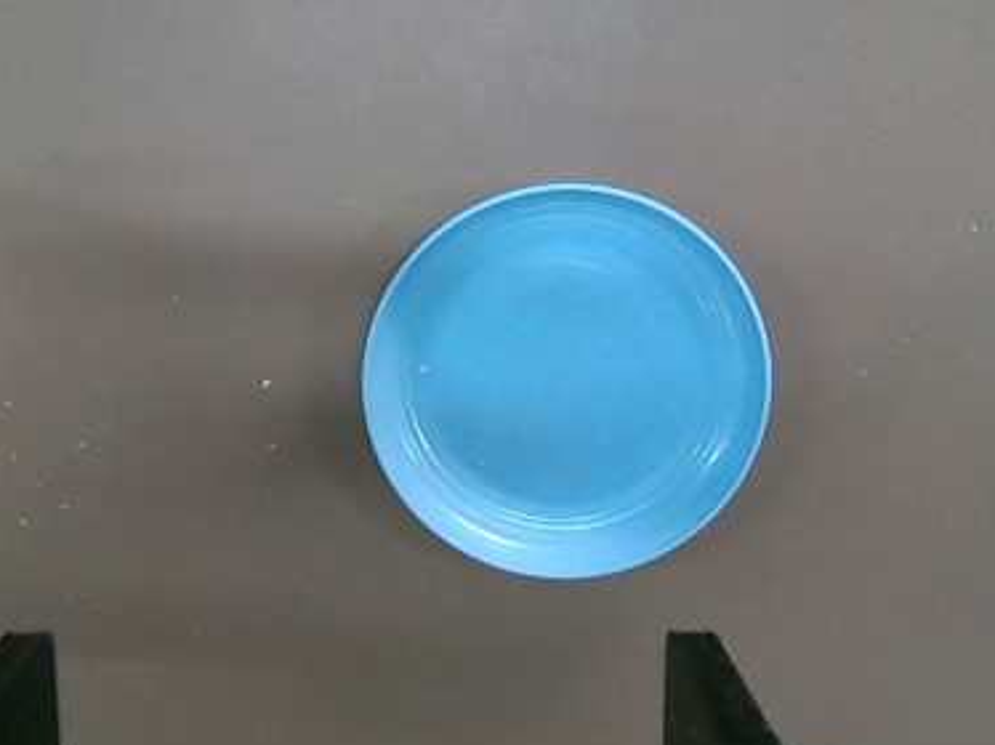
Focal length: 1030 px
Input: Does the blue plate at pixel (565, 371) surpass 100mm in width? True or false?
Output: True
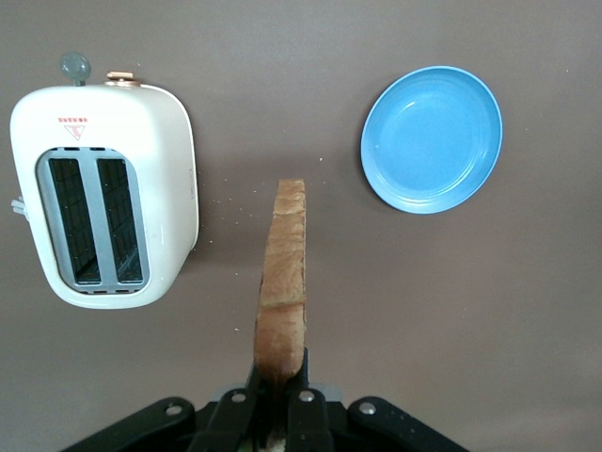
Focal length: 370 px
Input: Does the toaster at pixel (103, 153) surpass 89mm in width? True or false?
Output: True
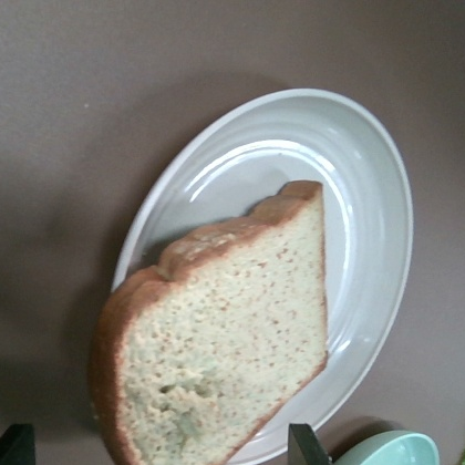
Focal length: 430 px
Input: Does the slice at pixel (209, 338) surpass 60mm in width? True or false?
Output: True
